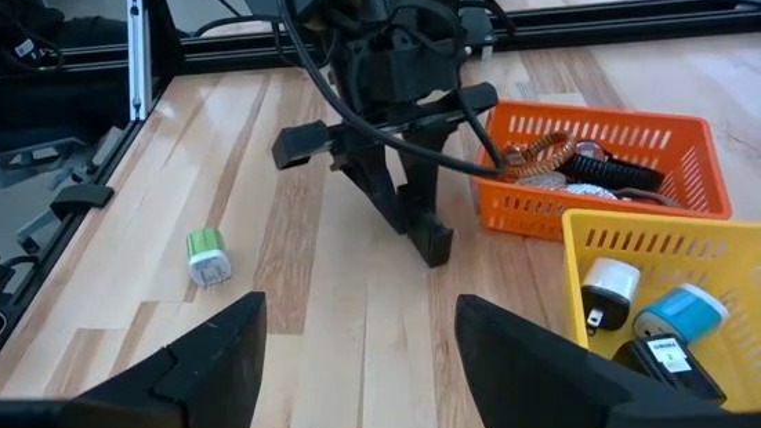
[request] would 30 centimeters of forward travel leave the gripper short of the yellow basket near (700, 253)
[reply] no
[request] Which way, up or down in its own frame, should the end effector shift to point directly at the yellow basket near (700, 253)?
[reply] down
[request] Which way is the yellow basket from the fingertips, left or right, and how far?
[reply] right 22.7 centimeters
